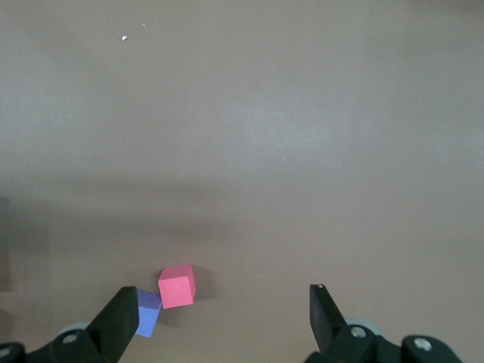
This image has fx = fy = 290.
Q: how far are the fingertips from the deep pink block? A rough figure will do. Around 44 cm
